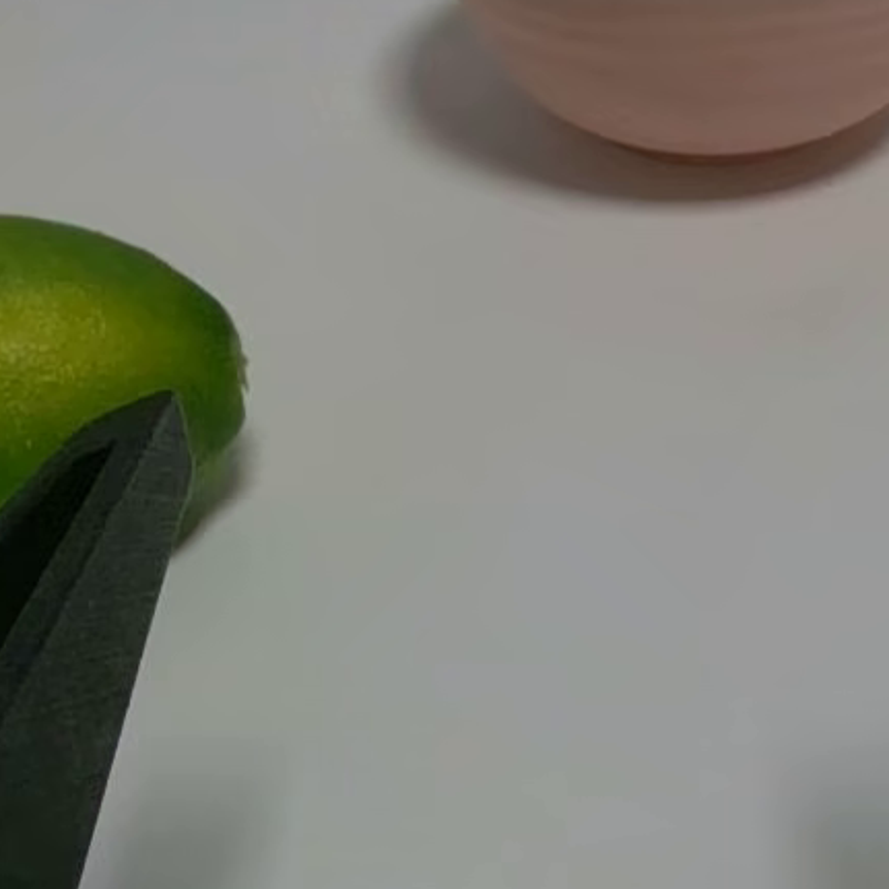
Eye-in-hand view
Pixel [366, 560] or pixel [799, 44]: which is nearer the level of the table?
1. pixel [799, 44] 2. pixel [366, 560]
2
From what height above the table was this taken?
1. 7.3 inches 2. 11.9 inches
1
